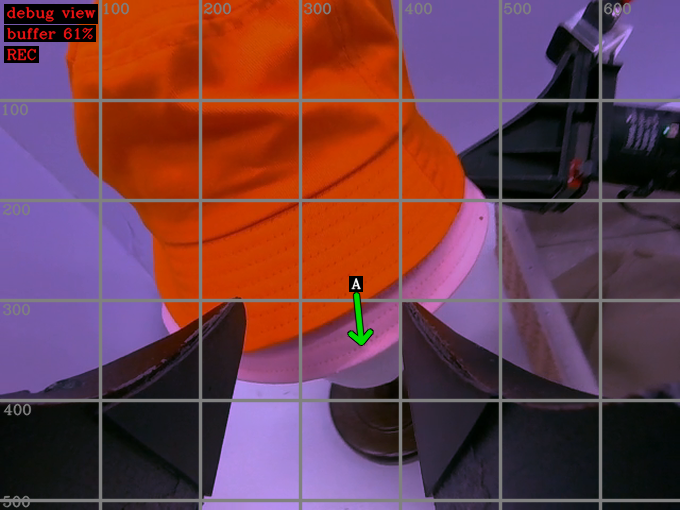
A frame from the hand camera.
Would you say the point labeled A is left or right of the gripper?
The point labeled A? right.
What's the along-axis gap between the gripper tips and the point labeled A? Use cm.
0.7 cm from the fingertips.
